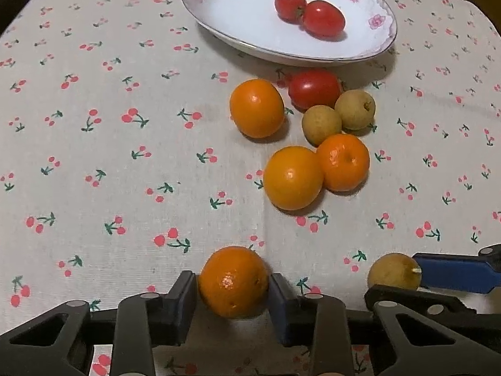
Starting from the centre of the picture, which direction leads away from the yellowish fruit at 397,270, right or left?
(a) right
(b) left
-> (b)
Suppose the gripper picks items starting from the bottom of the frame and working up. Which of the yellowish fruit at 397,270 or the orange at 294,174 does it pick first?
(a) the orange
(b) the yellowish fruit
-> (b)
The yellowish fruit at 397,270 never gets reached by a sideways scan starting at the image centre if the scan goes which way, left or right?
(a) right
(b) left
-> (b)
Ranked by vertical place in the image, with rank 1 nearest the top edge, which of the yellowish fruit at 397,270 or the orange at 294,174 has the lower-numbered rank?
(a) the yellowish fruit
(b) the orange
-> (b)
